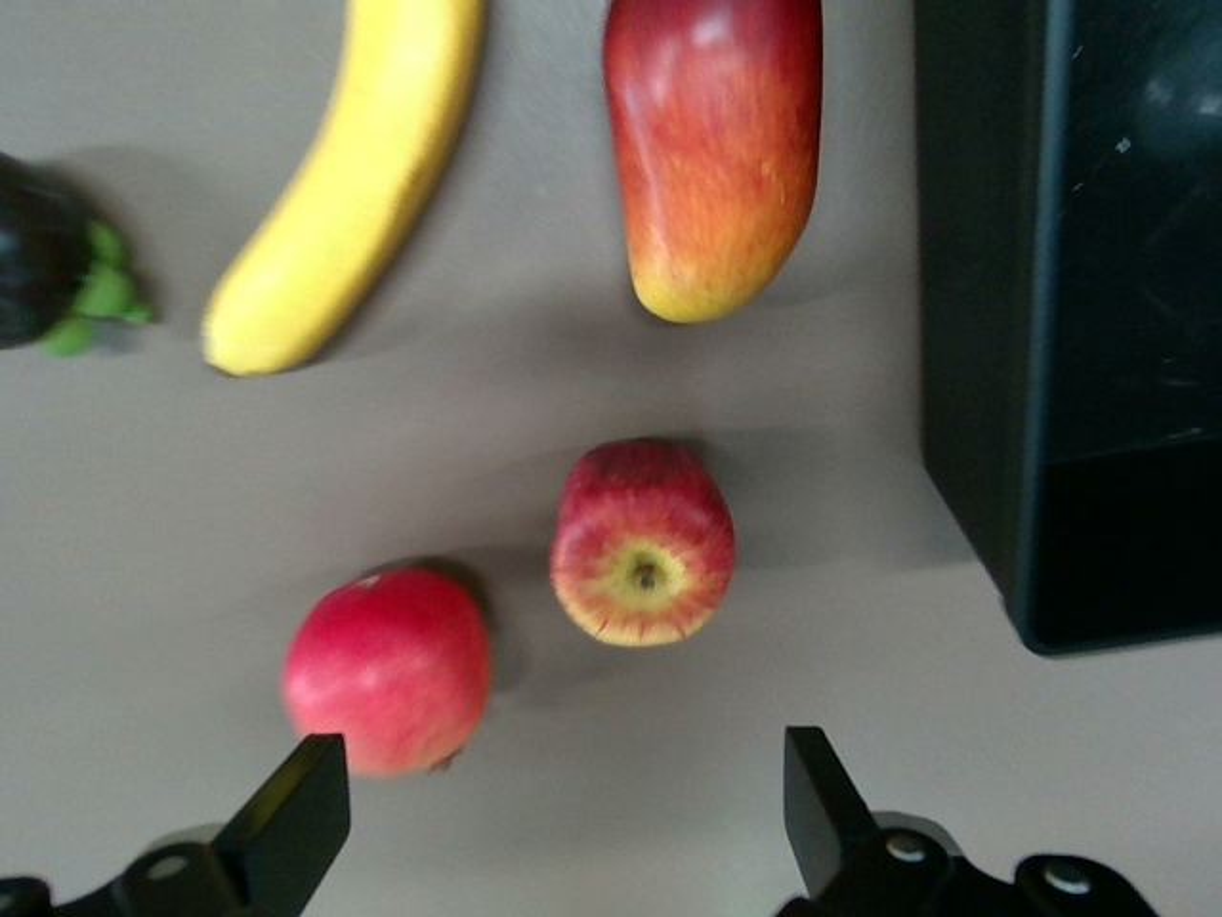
Q: Suppose the frame were flipped horizontally; would the apple then be leftward of the pomegranate?
(A) yes
(B) no
A: A
Q: If this photo were mirrored left to right, would the pomegranate end up on the left half?
(A) yes
(B) no
A: B
